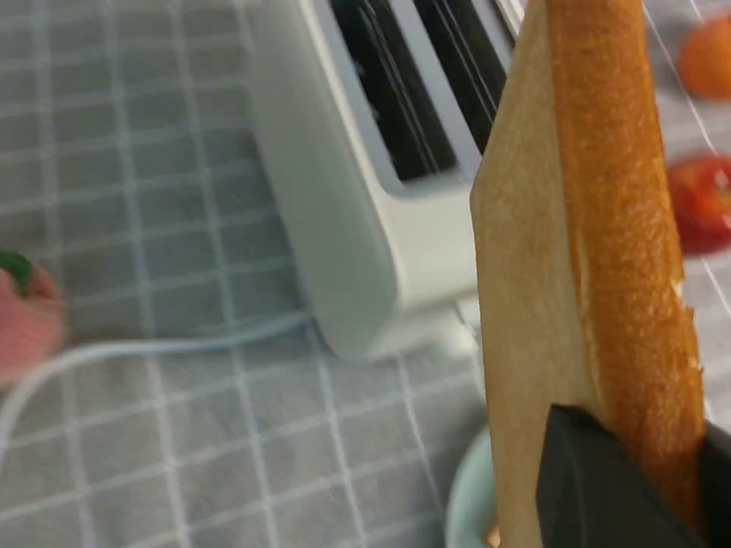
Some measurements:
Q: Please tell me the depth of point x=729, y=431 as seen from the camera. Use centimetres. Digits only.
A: 46.9
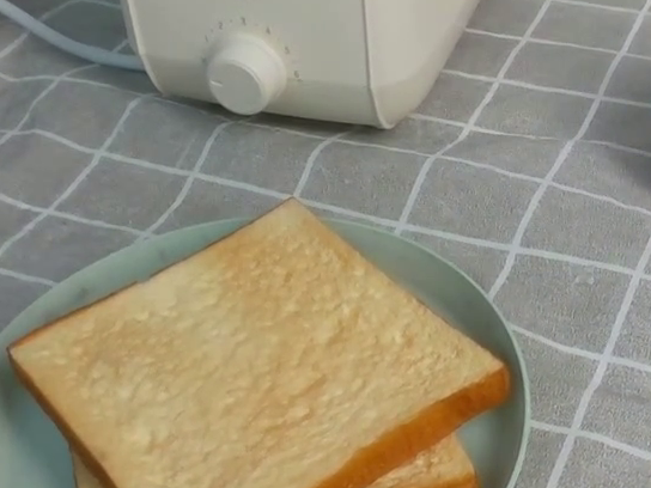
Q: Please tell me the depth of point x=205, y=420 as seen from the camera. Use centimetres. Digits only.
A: 32.6
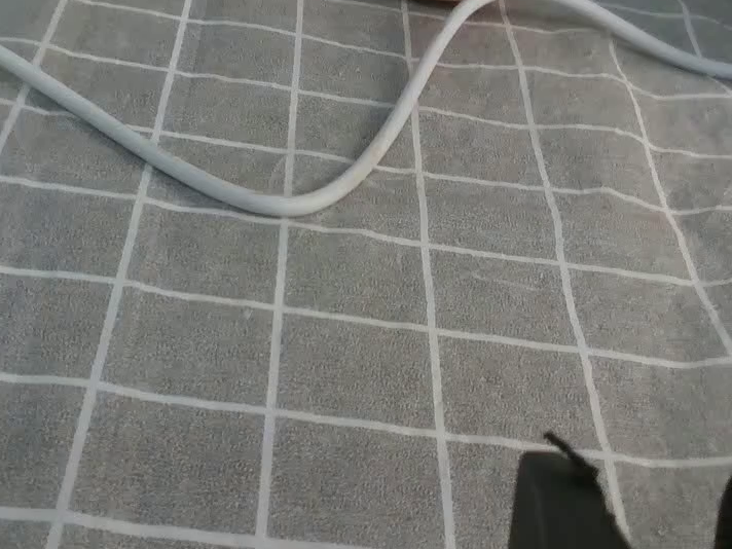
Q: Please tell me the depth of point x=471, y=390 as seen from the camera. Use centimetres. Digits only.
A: 26.6
